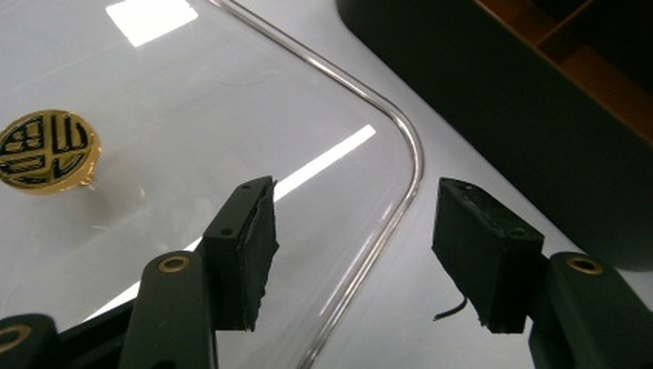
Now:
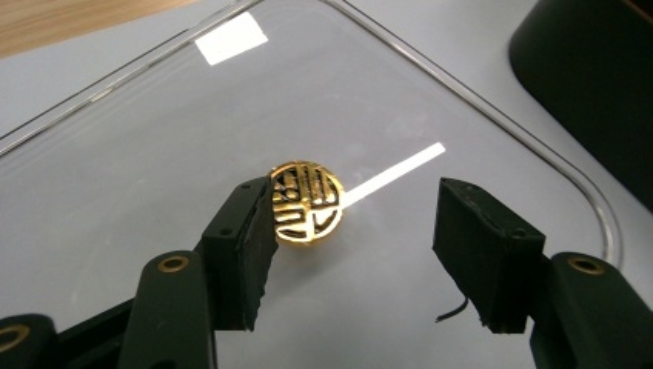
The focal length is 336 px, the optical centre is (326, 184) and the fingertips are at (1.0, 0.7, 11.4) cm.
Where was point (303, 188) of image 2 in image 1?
[48, 136]
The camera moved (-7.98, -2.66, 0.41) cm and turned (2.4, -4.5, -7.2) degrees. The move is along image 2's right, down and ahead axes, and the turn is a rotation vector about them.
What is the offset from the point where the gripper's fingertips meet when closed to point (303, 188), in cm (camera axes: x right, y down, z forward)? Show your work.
Match in image 1: (48, 136)
Lens distortion: small
Without the rotation = (48, 136) rotated by (-2.4, 4.5, 7.2) degrees = (98, 122)
Disparity in x = 98 - 303 = -205 px
Pixels from centre = 98 - 326 = -228 px
Depth = (focal length * move right - pixels from centre * move ahead) / disparity = (336 * (-7.98) - (-228) * 0.41) / (-205) = (-2681.28 - (-93.48)) / (-205) = -2587.8 / (-205) = 12.6 cm
Right of the camera = (x - centre x) * depth / focal length = (303 - 326) * 12.6 / 336 = -0.9 cm
Down from the camera = (y - centre y) * depth / focal length = (188 - 184) * 12.6 / 336 = 0.1 cm
From the fingertips = (right, down, depth) - fingertips = (-0.9, 0.1, 12.6) - (1.0, 0.7, 11.4) = (-1.9, -0.6, 1.2) cm
Between the fingers? maybe
